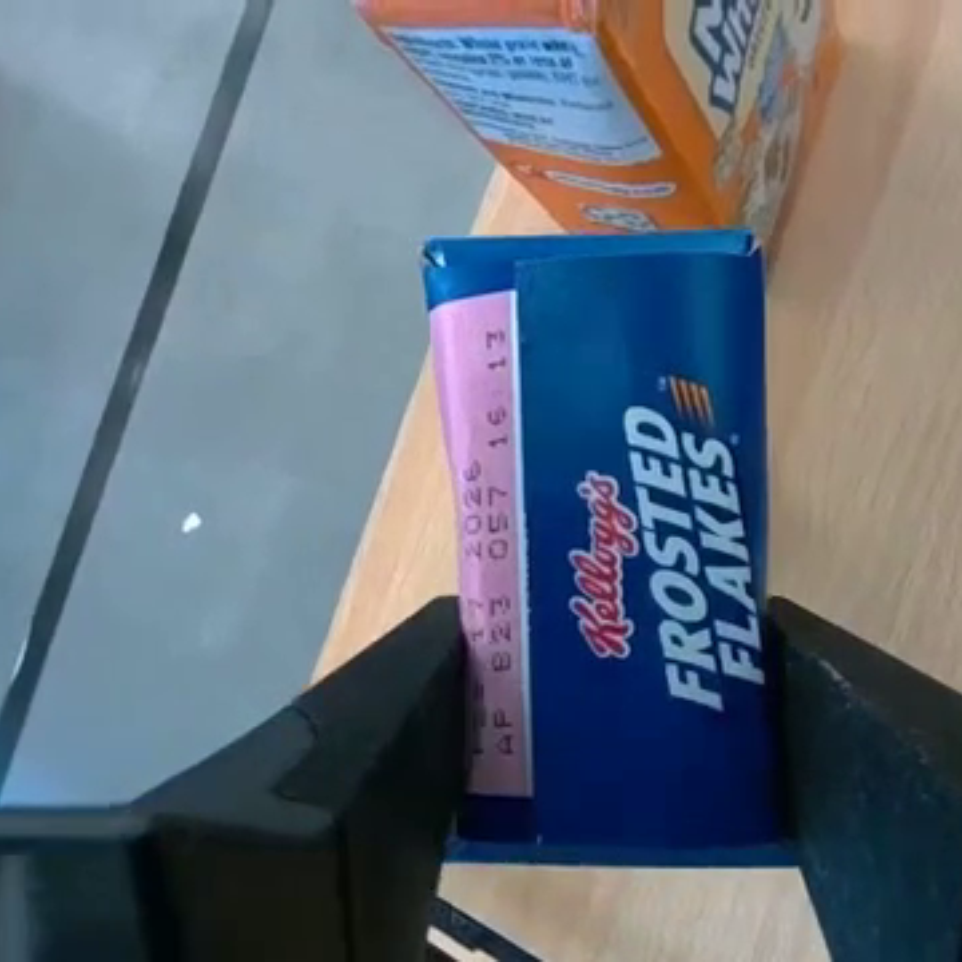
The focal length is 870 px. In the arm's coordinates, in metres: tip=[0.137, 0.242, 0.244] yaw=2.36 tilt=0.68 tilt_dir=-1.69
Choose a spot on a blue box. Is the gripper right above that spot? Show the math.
Blue box: at (618, 538)
Where the gripper would land: (622, 639)
Offset right in the picture ≈ 0.007 m
Offset up in the picture ≈ 0.011 m
Picture right, in the arm's axes = (cos(yaw), sin(yaw)) = (cos(2.36), sin(2.36)) = (-0.710, 0.704)
Picture up, in the arm's axes = (-sin(yaw), cos(yaw)) = (-0.704, -0.710)
Move = offset right * picture right + offset up * picture up = 0.007 * (-0.710, 0.704) + 0.011 * (-0.704, -0.710) = (-0.013, -0.003) m
Target = tip + move = (0.137, 0.242) + (-0.013, -0.003) = (0.124, 0.239) m
Length of the move = sqrt((-0.013)^2 + (-0.003)^2) = 0.013 m
Lined up (within 0.02 m)? 0.013 < 0.02, so yes
